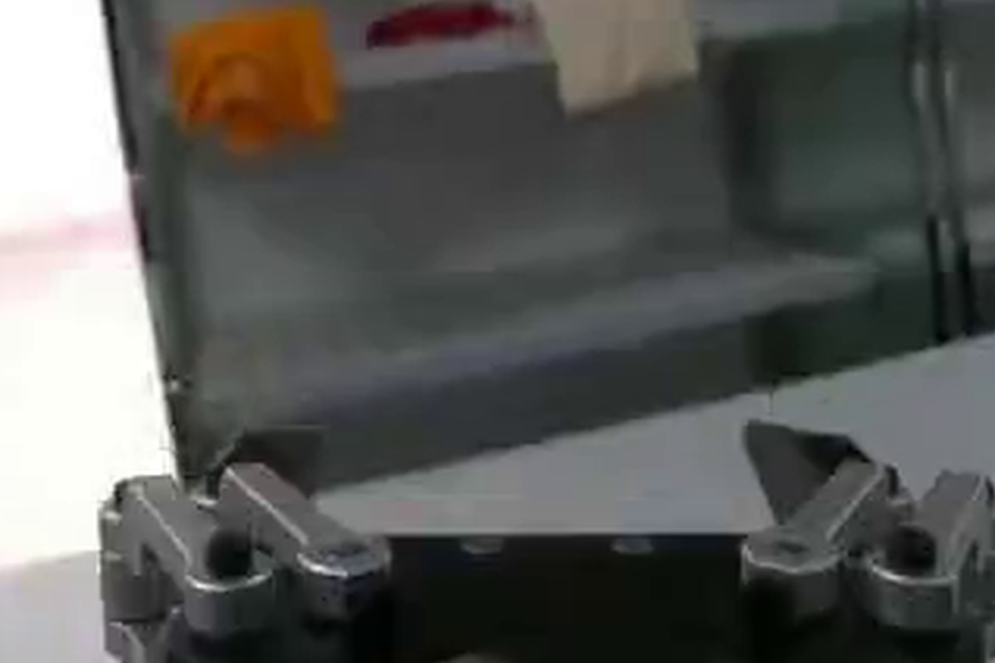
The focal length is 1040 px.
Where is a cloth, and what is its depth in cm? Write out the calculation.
Pixel: (255, 60)
Edges: (177, 98), (337, 67)
Span in pixels = sqrt((337 - 177)**2 + (98 - 67)**2) = 163 px
Real span ~ 18.1 cm
Distance from the camera = focal length * real span / span in pixels = 1040 * 18.1 / 163 = 115.5 cm
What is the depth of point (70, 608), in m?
0.558
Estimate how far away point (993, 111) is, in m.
1.866
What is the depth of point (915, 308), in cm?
139.5
